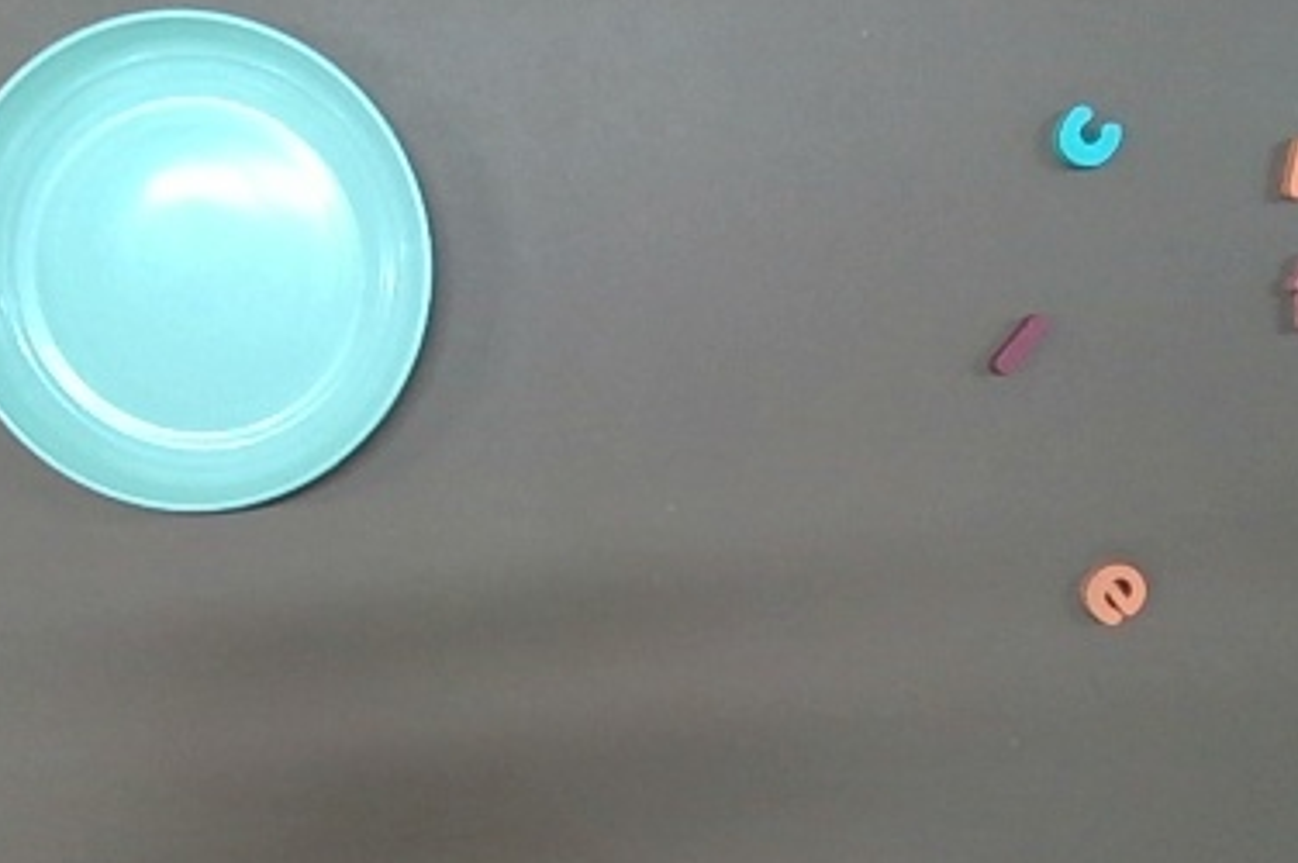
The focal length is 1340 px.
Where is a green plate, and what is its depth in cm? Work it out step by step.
Pixel: (184, 215)
Endpoints: (186, 12), (186, 509)
Apparent size = 509 - 12 = 497 px
Actual size ≈ 19.7 cm
Depth = focal length · actual size / apparent size = 1340 · 19.7 / 497 = 53.1 cm
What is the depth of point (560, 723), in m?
0.588
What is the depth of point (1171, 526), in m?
0.574
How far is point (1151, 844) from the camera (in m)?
0.596
